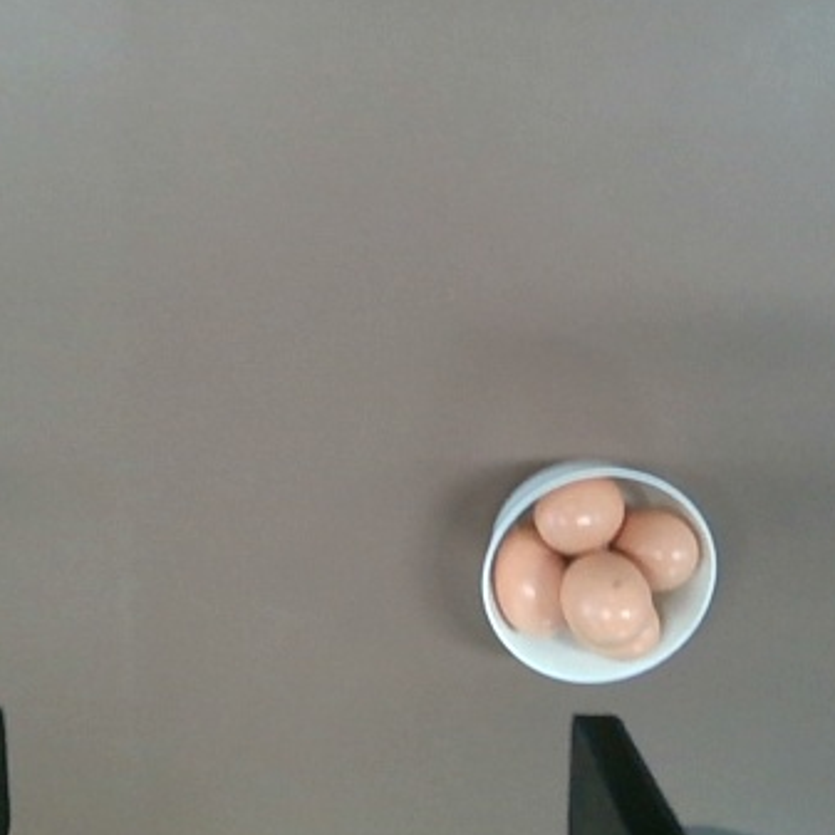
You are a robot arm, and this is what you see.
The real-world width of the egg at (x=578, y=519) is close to 4.4 cm.
